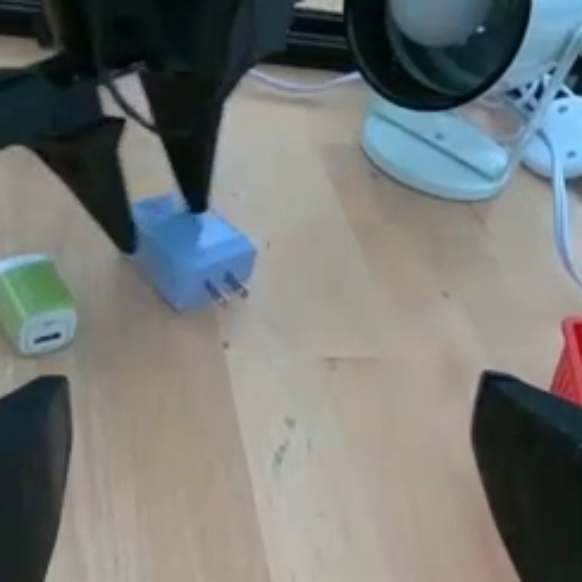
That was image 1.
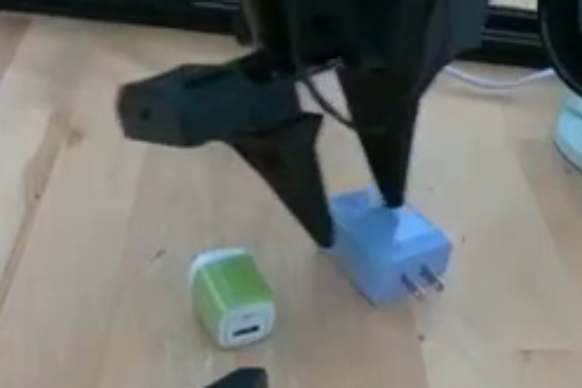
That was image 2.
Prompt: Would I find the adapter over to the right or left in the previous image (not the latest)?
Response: left

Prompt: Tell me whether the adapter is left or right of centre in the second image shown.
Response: right

